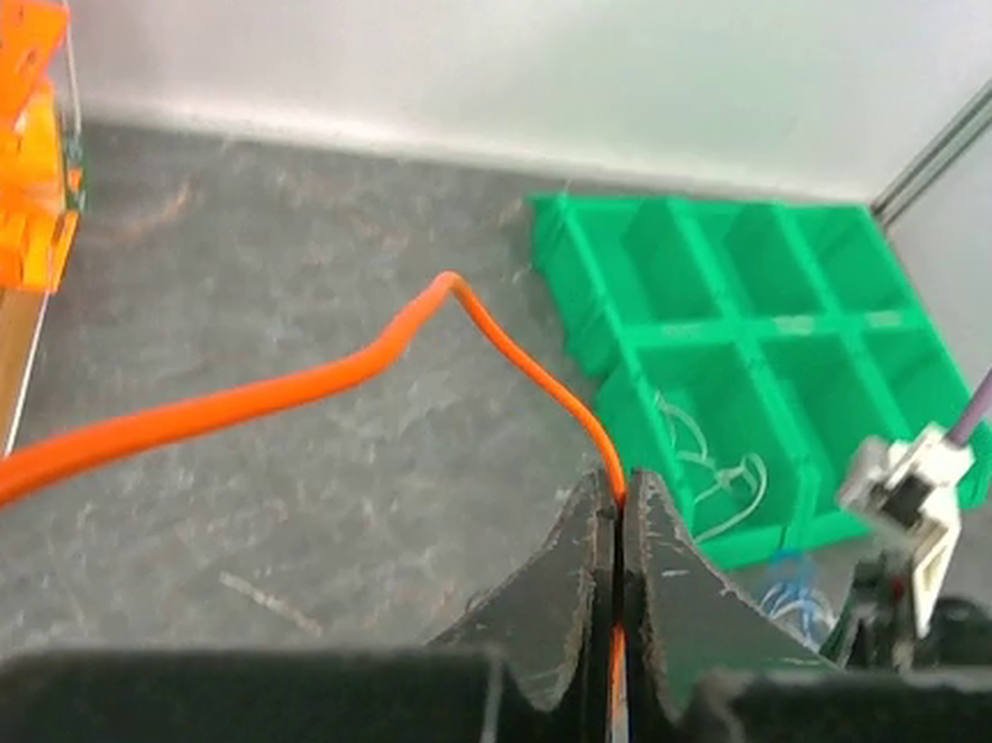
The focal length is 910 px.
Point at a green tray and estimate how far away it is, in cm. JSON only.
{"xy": [765, 327], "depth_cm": 76.2}
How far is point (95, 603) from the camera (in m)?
0.507
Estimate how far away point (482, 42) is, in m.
0.754
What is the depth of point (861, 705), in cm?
3.3
